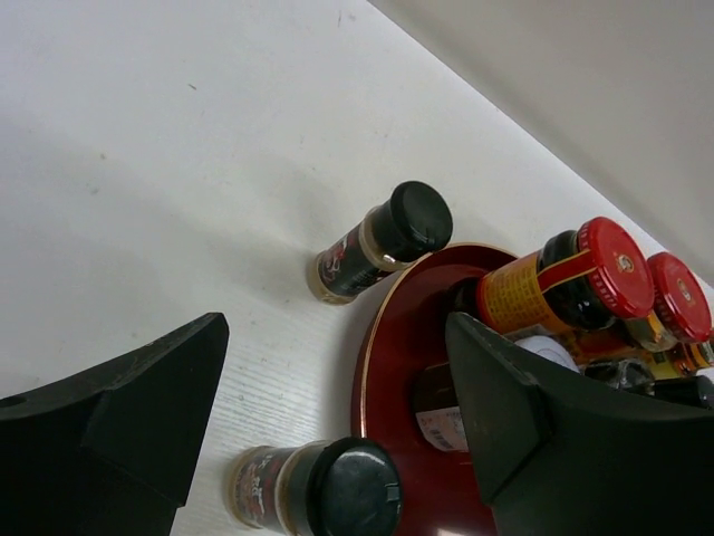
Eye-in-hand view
At what distance from the camera does point (607, 178) appear in centimetres?
Answer:
63.1 centimetres.
How far does the small black-capped bottle @ (318, 493) lie from the point of view of this shot in centimetres?
Answer:
14.8 centimetres.
Give me the depth of point (402, 351). (Unit: centimetres)
Answer:
31.9 centimetres.
Checking: how far is point (402, 357) from my camera right now in centimetres?
Answer:
31.7 centimetres.
What is the true 3D distance from point (36, 482) to the small black-capped bottle @ (318, 493) in centimetres?
Answer:
10.4 centimetres.
